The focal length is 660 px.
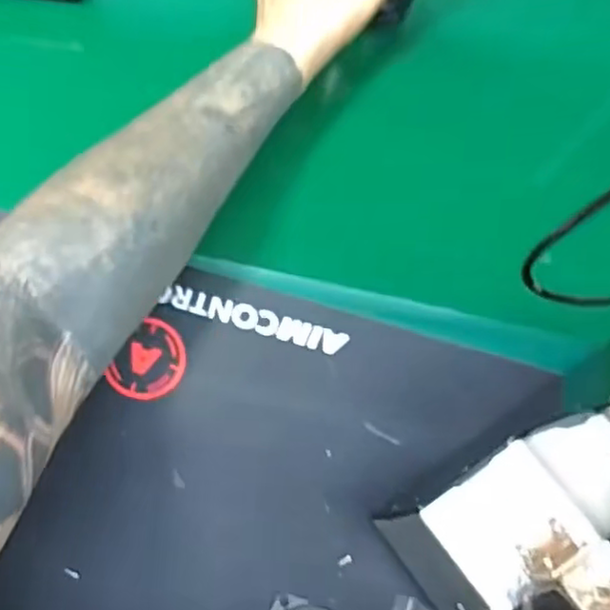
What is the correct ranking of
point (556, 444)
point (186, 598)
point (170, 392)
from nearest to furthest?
1. point (556, 444)
2. point (186, 598)
3. point (170, 392)

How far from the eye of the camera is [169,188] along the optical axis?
0.997 feet

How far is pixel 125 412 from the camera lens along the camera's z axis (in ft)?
1.16

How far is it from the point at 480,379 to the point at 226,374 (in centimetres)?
14.4

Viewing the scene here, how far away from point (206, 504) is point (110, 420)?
7.0cm

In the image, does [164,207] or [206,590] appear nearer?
[164,207]

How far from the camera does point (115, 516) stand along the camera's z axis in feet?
1.10

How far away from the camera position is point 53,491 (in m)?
0.33

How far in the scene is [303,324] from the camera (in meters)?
0.39

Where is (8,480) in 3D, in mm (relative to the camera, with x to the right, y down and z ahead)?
(-103, 61, 210)

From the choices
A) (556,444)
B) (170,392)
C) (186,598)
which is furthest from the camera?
(170,392)

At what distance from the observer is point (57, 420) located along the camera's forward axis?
0.26m

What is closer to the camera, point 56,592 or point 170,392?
point 56,592

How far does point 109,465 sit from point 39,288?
13.1 centimetres

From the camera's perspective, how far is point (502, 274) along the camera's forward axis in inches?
38.39

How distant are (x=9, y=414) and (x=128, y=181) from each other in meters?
0.12

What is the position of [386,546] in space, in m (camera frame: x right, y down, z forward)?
(0.038, 0.125, 0.351)

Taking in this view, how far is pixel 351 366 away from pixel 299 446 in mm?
56

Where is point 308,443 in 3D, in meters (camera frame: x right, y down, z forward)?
(-0.001, 0.078, 0.370)

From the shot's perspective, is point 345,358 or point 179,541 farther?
point 345,358

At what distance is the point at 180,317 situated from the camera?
38.2 centimetres

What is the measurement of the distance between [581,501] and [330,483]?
12.0cm

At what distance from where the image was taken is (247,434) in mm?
364
